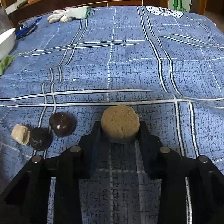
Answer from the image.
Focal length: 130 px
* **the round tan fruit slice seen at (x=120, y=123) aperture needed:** 3.2 centimeters
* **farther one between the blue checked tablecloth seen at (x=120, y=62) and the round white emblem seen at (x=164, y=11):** the round white emblem
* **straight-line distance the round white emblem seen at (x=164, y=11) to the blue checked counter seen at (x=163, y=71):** 29.1 centimeters
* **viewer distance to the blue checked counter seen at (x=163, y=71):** 16.8 centimeters
